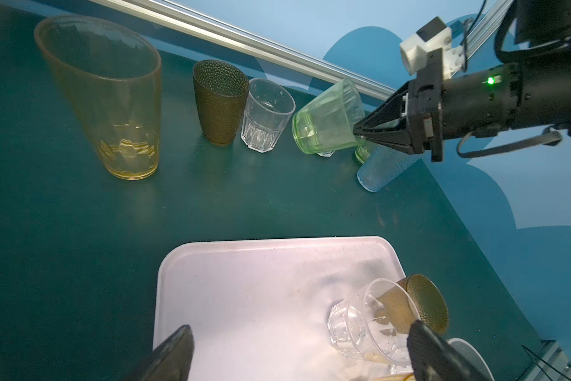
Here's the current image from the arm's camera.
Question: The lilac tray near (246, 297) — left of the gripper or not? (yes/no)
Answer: Yes.

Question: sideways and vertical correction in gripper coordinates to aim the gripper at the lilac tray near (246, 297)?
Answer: 2.5 in left, 4.7 in down.

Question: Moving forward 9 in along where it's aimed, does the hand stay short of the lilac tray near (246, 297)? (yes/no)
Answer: No.

